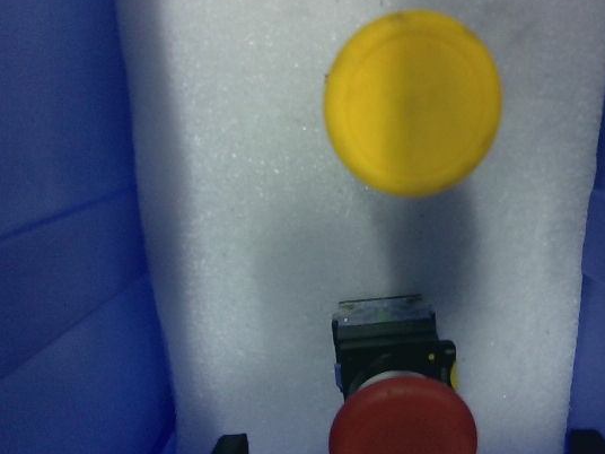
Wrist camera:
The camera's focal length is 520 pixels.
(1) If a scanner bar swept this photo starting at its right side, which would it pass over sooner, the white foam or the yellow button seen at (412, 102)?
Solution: the yellow button
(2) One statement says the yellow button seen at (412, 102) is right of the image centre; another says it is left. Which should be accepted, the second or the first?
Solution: the first
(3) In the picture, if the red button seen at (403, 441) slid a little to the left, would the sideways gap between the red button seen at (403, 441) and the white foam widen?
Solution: no
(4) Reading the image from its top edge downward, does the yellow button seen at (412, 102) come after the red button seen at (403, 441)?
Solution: no
